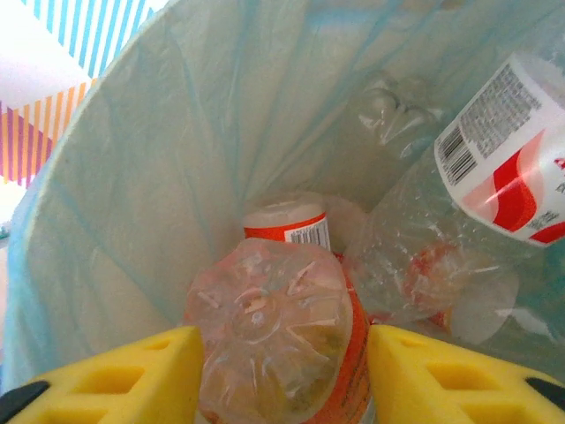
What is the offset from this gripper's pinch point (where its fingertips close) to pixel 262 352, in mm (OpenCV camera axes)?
(-6, 3, 1)

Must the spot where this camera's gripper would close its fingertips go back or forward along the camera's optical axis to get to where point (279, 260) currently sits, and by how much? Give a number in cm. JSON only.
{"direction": "forward", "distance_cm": 2.0}

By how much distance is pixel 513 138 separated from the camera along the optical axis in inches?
4.99

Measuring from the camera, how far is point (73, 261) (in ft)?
0.35

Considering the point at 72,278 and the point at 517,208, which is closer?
the point at 72,278

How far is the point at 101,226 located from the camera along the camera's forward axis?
116 mm

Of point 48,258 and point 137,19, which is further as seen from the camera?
point 137,19

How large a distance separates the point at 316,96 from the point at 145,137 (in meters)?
0.09

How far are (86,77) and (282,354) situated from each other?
1.142 ft

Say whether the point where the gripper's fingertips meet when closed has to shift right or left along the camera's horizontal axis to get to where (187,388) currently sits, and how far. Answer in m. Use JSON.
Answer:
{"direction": "left", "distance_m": 0.023}

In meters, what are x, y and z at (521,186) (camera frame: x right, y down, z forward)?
(0.089, -0.010, 0.126)

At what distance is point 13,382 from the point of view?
0.09m

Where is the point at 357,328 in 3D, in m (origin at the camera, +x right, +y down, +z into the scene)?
(0.022, 0.033, 0.099)

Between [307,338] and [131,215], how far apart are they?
0.252ft

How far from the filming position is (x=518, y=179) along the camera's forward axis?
0.414ft

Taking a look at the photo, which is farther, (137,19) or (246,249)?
(137,19)

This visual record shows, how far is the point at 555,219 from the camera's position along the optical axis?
0.13 meters

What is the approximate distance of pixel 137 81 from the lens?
0.12m

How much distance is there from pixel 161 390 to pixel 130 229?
74 mm

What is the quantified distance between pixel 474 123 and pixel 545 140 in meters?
0.03

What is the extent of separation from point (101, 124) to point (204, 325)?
7.6 cm

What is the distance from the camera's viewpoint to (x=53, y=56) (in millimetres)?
308

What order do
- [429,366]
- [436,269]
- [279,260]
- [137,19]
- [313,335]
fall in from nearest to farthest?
[429,366], [313,335], [279,260], [436,269], [137,19]

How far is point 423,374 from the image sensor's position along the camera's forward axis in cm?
6.5

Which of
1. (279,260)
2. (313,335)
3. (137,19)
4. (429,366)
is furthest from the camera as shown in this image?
(137,19)

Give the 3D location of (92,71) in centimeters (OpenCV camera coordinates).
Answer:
(-17.8, -13.5, 32.9)

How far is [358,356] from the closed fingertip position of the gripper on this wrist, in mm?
21
